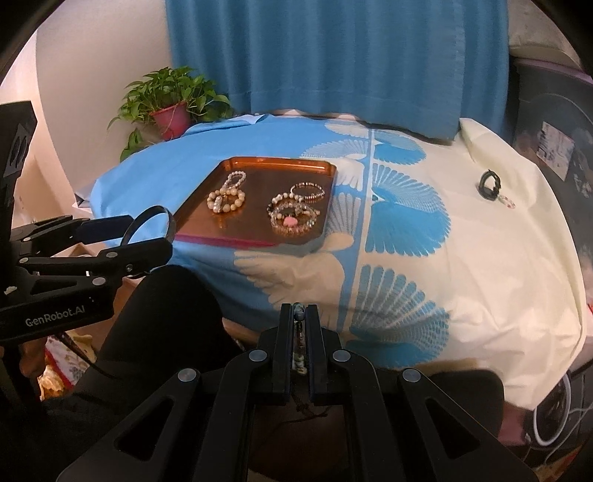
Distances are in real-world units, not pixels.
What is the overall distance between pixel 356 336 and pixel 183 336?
0.24 metres

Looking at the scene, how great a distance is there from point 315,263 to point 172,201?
317mm

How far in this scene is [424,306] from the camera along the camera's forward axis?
22.8 centimetres

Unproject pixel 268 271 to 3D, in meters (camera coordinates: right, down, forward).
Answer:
(-0.035, 0.026, 0.279)

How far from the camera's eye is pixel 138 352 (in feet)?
0.66

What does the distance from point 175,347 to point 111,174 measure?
1.663ft

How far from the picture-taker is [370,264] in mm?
271

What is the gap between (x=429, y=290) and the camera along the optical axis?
23.9 centimetres

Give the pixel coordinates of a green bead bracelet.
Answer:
(298,347)

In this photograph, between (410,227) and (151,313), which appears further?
(410,227)

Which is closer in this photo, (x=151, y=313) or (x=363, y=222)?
(x=151, y=313)

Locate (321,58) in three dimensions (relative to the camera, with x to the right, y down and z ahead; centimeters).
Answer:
(7.8, -62.1, 53.8)

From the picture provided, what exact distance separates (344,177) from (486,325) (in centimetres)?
35.2

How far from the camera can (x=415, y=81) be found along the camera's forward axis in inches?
18.63

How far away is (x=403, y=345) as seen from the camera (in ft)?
0.92

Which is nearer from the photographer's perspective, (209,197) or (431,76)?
(209,197)

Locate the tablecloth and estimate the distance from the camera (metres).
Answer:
(482, 260), 0.264 metres

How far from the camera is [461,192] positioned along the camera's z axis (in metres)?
0.39

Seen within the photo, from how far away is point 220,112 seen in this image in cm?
72.9
